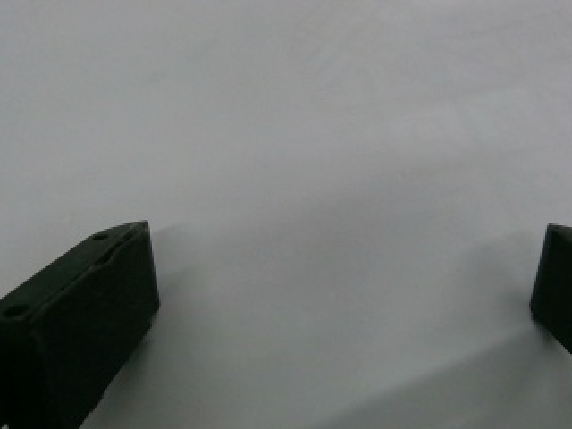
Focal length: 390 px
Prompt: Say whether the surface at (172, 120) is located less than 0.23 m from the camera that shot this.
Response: Yes.

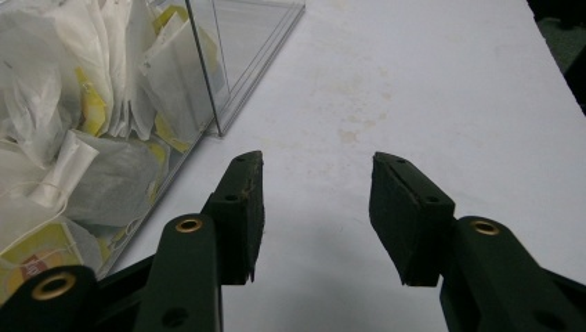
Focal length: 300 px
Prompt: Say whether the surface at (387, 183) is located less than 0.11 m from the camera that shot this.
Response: Yes.

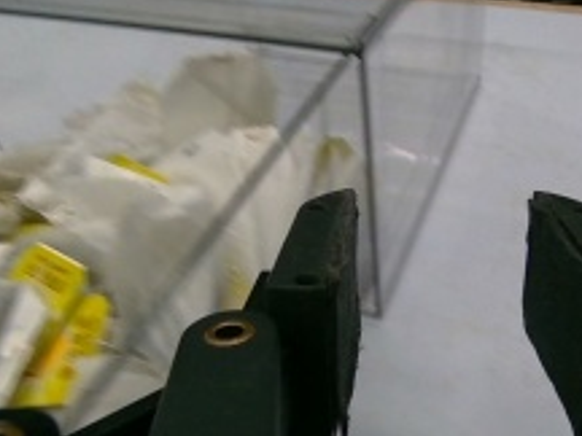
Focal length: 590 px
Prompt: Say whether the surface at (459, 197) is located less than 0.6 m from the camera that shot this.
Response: Yes.

